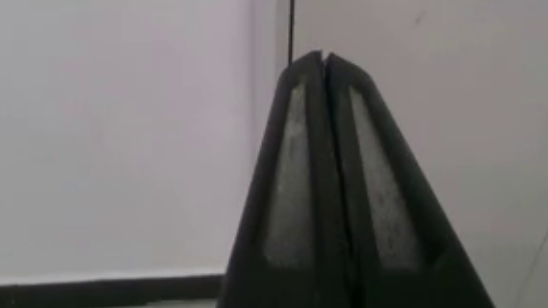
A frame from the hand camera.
**Question:** Is it more than 300 mm from the camera to the point at x=125, y=56? Write 1 for yes and 0 for no.
**Answer:** 1

**Question:** Guess how far the point at x=87, y=183 is from the lens. (in millimeters)
**Answer:** 756 mm

**Question:** farther from camera: the point at x=345, y=27 than the point at x=514, y=193? Write 1 for yes and 0 for no.
**Answer:** 0

**Question:** At what distance from the camera does the point at x=172, y=91 appear? (in millimeters)
**Answer:** 676 mm

**Question:** In the actual world, the point at x=110, y=305 is how far from the point at x=87, y=183? (in millimeters)
**Answer:** 229 mm

**Question:** Figure out the depth difference between the point at x=110, y=305 and the closer point at x=475, y=95
(in millimeters)
**Answer:** 499 mm

